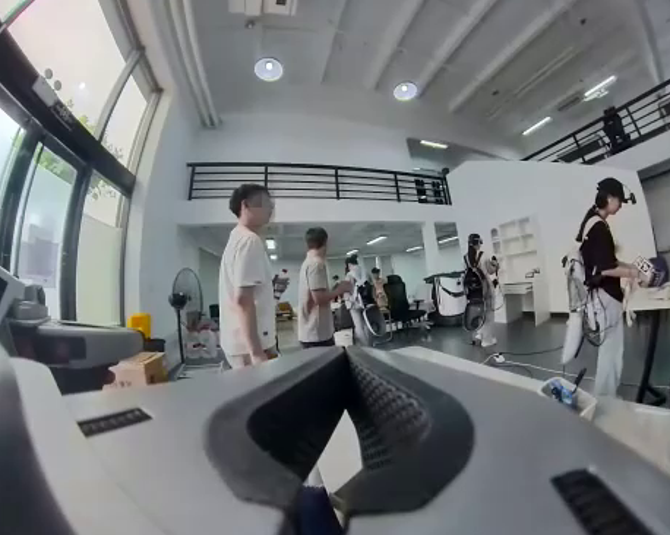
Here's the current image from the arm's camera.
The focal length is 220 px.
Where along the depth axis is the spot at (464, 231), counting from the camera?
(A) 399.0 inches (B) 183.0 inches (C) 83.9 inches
B
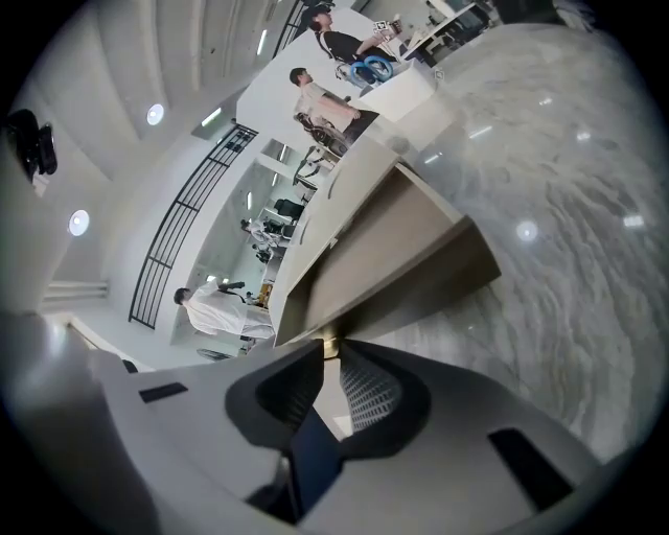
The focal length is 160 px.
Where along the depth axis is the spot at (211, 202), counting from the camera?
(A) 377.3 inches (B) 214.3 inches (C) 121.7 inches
C
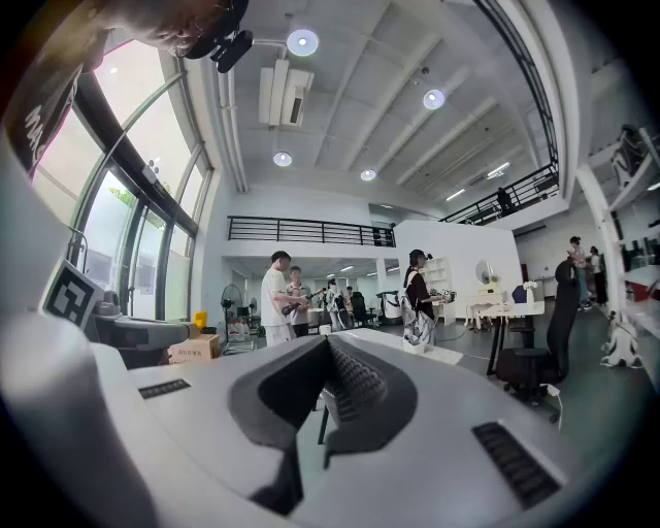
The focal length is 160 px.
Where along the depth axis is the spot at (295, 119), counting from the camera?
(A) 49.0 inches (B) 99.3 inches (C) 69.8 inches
B
